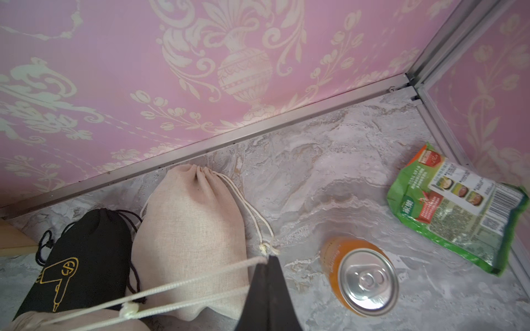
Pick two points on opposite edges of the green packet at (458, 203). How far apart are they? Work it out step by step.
Real size ≈ 10.6 cm
Edges: (440, 244), (473, 172)
Size in the image = √((473 − 440)² + (244 − 172)²) = 79 px
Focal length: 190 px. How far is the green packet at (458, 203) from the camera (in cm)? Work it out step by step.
Distance = focal length × real size / size in the image = 190 × 10.6 / 79 = 25.5 cm
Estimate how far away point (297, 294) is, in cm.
28.0
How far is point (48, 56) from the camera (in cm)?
18.6
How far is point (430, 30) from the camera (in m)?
0.292
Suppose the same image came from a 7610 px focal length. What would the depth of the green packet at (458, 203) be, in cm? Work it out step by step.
Distance = focal length × real size / size in the image = 7610 × 10.6 / 79 = 1021.1 cm
